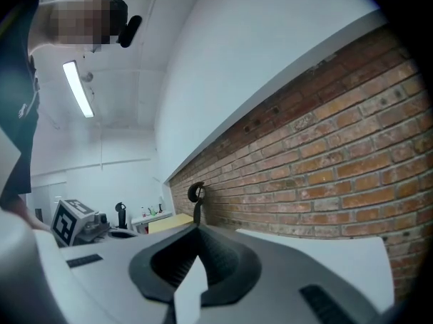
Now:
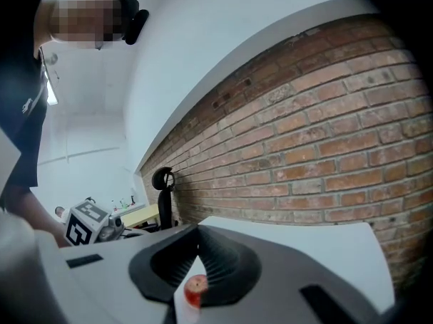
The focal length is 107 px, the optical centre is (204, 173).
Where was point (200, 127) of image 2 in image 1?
[232, 147]
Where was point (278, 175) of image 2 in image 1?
[302, 194]
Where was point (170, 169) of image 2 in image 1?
[202, 183]
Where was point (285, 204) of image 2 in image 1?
[308, 219]
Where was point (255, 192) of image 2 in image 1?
[282, 208]
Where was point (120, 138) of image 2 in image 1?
[151, 150]
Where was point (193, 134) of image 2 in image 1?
[225, 153]
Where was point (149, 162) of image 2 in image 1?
[179, 175]
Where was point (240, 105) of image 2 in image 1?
[269, 131]
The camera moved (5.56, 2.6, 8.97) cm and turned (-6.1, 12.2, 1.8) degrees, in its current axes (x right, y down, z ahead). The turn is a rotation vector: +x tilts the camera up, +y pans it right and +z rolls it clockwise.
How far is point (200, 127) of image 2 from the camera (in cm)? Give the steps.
In image 1: (232, 147)
Lens distortion: small
Without the rotation = (232, 147) rotated by (6.1, -12.2, -1.8) degrees = (208, 135)
Disparity in x = 208 - 200 = 8 px, too small to triangulate
Depth ≈ 59.6 cm
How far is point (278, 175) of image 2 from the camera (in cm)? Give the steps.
In image 1: (302, 194)
Lens distortion: too large to triangulate
Depth ≈ 35.8 cm
